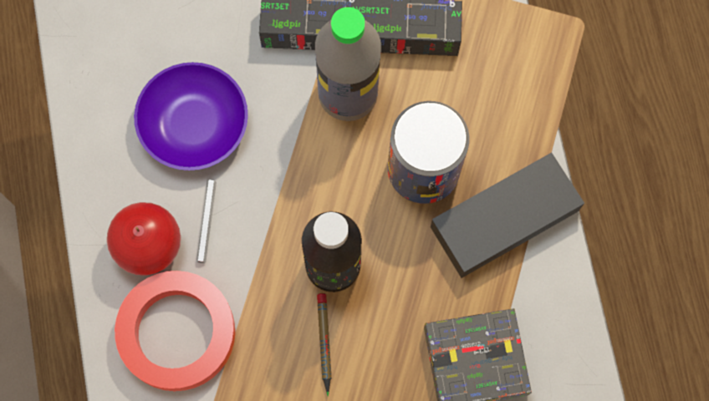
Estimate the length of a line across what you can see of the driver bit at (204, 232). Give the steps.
True size ≈ 8.5 cm
Opposite edges: (200, 262), (211, 180)
Size in pixels = √((211 - 200)² + (262 - 180)²) = 83 px
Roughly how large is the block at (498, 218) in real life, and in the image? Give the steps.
True size ≈ 14.3 cm
Opposite edges: (444, 250), (569, 178)
Size in pixels = √((569 - 444)² + (250 - 178)²) = 144 px
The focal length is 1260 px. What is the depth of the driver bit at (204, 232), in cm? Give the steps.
Depth = focal length × true size / size in pixels = 1260 × 8.5 / 83 = 129.0 cm
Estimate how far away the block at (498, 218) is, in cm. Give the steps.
Depth = focal length × true size / size in pixels = 1260 × 14.3 / 144 = 125.1 cm
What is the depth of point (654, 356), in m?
2.176
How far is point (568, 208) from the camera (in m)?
1.238
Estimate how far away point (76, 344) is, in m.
2.177
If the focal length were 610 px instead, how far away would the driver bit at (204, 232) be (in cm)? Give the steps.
Depth = focal length × true size / size in pixels = 610 × 8.5 / 83 = 62.5 cm
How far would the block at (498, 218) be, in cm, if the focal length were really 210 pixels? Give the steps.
Depth = focal length × true size / size in pixels = 210 × 14.3 / 144 = 20.9 cm
